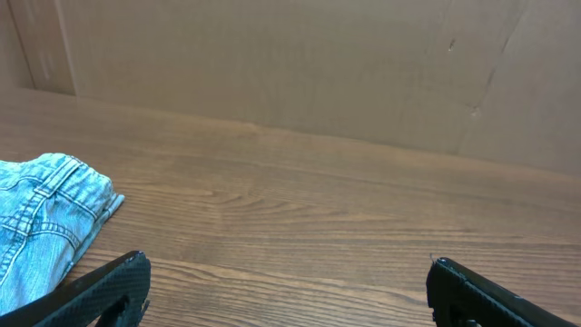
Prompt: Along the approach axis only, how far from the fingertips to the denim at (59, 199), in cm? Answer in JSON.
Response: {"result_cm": 15.2}

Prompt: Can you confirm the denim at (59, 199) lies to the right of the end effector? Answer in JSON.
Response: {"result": false}

